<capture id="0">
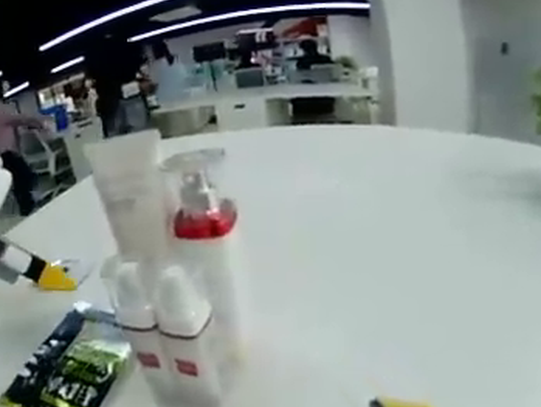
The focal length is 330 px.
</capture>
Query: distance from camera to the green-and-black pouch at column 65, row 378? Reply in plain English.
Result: The depth is 213 millimetres.
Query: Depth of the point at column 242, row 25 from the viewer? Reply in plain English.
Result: It's roughly 4838 millimetres from the lens.
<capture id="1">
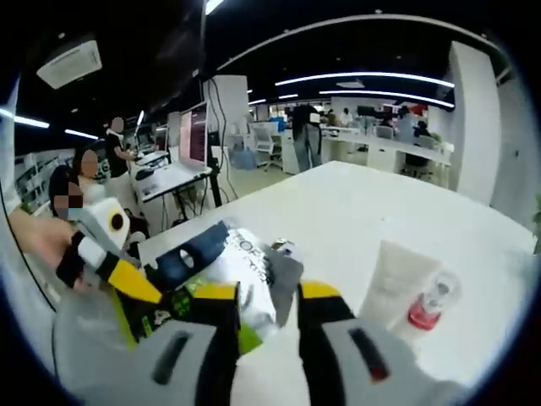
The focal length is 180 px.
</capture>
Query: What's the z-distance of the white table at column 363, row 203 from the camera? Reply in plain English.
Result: Close to 560 millimetres.
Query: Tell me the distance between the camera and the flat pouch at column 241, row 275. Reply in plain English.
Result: Looks like 135 millimetres.
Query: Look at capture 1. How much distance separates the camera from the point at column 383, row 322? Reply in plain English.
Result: The point at column 383, row 322 sits about 125 millimetres away.
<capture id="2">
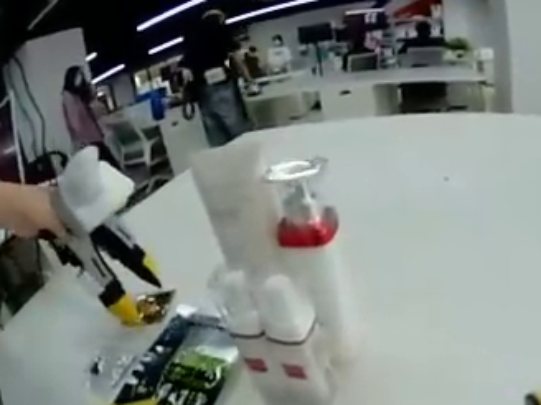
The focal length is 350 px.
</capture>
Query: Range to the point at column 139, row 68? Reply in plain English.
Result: 4883 millimetres, roughly.
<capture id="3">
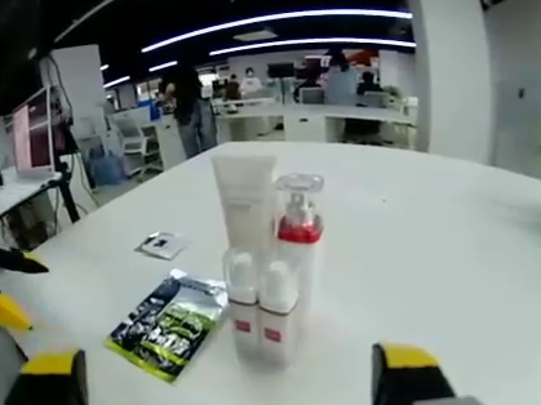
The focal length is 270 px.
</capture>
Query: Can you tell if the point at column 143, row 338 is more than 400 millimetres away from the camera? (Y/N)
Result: N
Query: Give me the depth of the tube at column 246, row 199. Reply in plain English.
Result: That's 235 millimetres.
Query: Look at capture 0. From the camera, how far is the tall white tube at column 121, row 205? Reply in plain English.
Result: Around 202 millimetres.
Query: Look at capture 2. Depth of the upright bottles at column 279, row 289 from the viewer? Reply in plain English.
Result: Close to 194 millimetres.
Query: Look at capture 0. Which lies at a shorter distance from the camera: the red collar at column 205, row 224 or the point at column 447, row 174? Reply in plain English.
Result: The red collar at column 205, row 224 is in front.
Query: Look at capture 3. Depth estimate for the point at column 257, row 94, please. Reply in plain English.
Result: Somewhere near 4827 millimetres.
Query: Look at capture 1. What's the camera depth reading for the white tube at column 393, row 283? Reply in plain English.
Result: About 114 millimetres.
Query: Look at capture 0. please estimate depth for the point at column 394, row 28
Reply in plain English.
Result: Roughly 2179 millimetres.
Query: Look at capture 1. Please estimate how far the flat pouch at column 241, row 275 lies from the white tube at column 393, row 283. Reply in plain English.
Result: 133 millimetres or so.
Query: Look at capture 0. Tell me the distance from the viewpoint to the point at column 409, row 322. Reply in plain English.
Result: I'd say 267 millimetres.
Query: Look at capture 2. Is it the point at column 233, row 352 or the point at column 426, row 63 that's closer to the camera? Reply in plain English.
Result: Closer: the point at column 233, row 352
